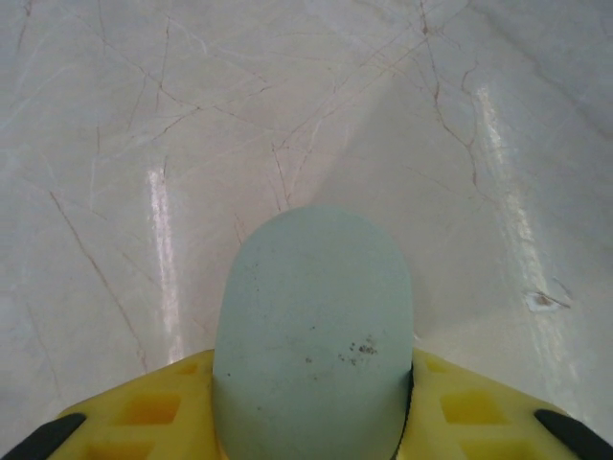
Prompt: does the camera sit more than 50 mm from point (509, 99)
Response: Yes.

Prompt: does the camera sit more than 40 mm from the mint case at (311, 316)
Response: Yes.

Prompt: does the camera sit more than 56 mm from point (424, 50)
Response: Yes.

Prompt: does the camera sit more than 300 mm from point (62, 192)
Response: No.

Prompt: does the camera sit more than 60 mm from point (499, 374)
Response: Yes.

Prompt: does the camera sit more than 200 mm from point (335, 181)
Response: No.

